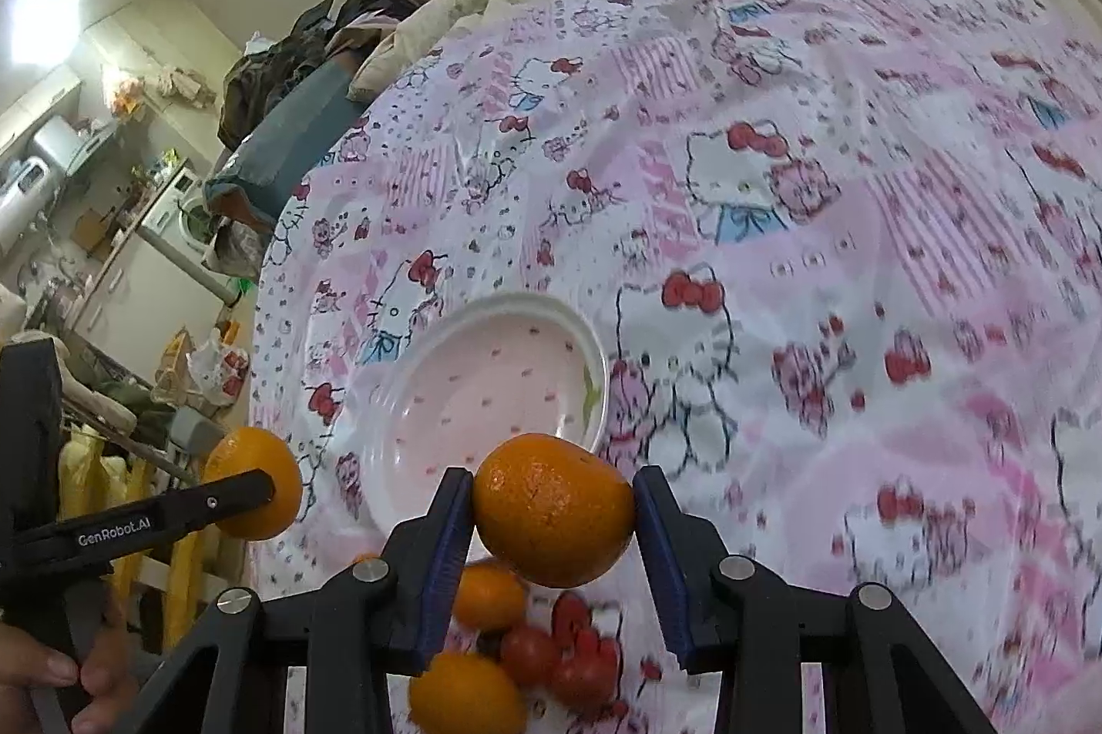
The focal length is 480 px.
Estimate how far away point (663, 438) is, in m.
0.255
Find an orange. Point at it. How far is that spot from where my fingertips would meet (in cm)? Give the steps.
Where the fingertips would meet: at (557, 491), depth: about 12.9 cm
Orange: at (552, 507), depth: about 10.9 cm
Ahead = object depth - fingertip depth = 10.9 - 12.9 = -2.0 cm
Right of the fingertips: about -0.1 cm
Down from the fingertips: about -0.2 cm
Distance = sqrt(ahead^2 + right^2 + down^2) = sqrt((-2.0)^2 + (-0.1)^2 + (-0.2)^2) = 2.0 cm
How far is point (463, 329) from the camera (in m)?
0.367
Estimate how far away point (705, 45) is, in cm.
38.9
